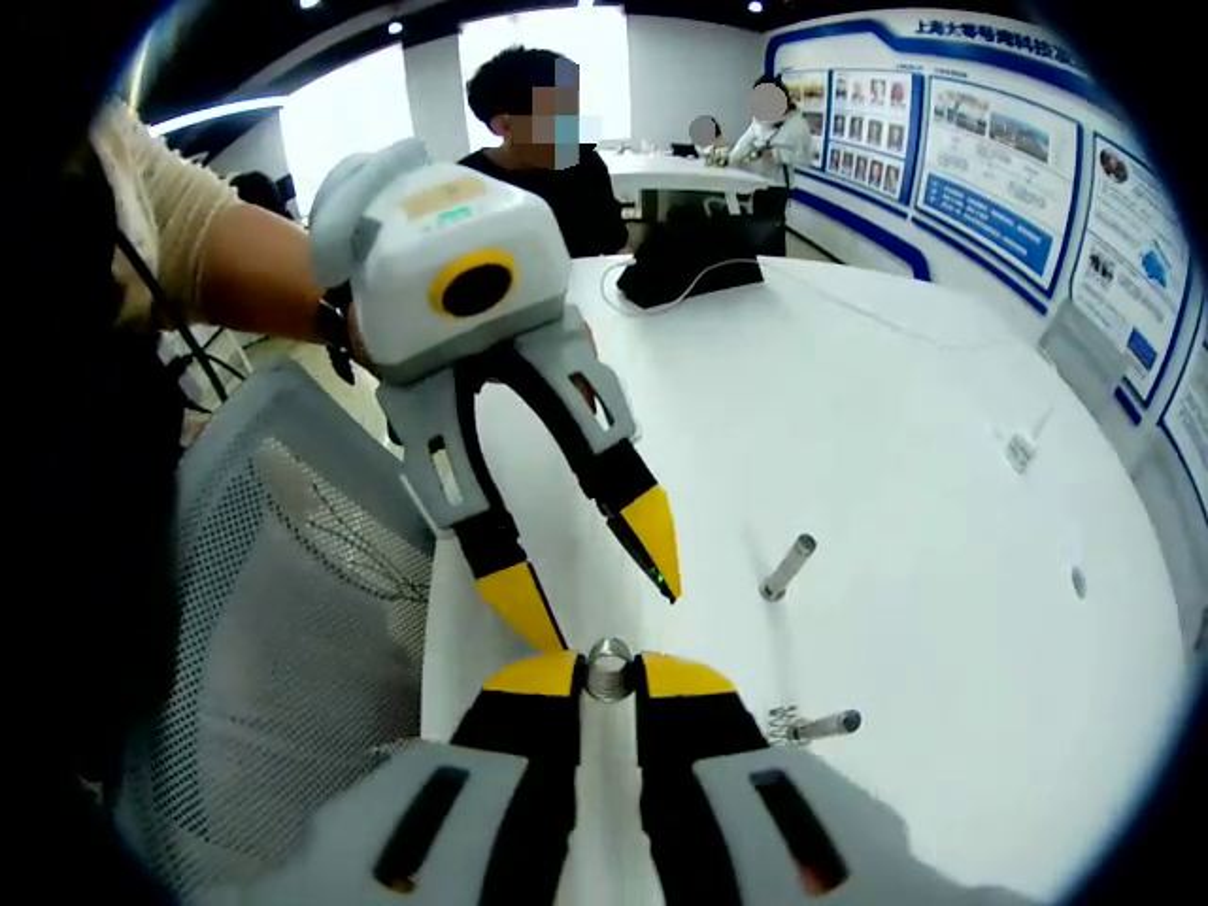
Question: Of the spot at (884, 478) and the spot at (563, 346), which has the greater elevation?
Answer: The spot at (563, 346) is higher.

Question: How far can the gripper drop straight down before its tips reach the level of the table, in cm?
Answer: I'd estimate 8.8 centimetres.

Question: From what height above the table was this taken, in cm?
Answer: The camera is at 22.4 centimetres.

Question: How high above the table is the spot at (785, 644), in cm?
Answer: It's 0.0 centimetres up.

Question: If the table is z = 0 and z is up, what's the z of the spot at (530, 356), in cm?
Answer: Its height is 14.0 centimetres.

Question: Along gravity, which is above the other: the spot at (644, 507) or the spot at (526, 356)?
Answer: The spot at (526, 356) is higher.

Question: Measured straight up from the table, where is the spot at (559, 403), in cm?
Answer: It's 12.6 centimetres up.

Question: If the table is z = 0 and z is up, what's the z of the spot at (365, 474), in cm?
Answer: Its height is 5.3 centimetres.

